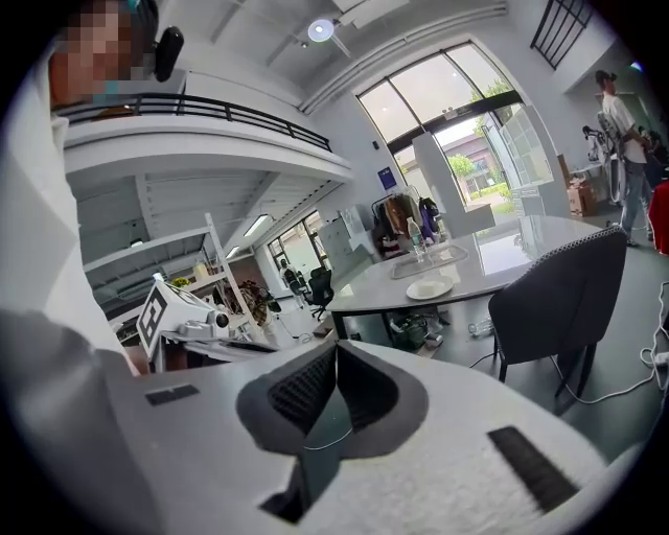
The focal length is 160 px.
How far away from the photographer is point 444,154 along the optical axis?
283.8 cm

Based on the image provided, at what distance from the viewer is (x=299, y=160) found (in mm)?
2315

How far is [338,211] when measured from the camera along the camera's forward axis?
3.944 metres

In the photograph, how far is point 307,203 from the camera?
14.957 feet

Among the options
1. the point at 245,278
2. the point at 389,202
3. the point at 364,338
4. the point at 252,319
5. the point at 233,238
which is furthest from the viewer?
the point at 245,278

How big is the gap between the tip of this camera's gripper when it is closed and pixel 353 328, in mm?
1892

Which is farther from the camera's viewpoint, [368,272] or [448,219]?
[448,219]

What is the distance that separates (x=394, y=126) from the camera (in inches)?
119.18

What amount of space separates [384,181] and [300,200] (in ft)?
7.957

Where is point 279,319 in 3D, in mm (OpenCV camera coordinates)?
(-1625, 1685, 4199)

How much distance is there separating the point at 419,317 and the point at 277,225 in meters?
5.272

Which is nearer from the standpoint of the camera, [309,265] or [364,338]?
[364,338]

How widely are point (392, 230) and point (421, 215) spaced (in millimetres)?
669

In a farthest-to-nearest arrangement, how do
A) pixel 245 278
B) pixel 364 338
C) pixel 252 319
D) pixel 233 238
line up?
pixel 245 278 → pixel 233 238 → pixel 364 338 → pixel 252 319

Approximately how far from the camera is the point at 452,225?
1.776 metres

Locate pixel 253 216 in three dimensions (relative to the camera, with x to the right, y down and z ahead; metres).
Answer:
(-2.032, -1.063, 3.527)

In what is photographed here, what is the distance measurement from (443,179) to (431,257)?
1.648 meters

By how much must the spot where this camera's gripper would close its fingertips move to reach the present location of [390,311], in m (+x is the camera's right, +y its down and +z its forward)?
(0.195, 0.127, 0.413)

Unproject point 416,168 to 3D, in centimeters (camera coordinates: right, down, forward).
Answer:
(191.3, -219.4, 323.5)

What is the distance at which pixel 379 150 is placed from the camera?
3213 mm

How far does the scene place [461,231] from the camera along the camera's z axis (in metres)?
1.726

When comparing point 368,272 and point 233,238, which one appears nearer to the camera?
point 368,272

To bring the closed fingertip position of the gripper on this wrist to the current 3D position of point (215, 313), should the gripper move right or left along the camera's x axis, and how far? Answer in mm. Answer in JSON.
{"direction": "left", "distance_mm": 147}

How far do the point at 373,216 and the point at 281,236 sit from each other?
3.531 meters

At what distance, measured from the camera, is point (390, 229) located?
3170 millimetres

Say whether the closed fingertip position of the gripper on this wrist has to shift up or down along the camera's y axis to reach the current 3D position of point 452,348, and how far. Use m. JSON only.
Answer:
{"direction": "down", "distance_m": 0.587}

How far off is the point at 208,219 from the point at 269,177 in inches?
68.05
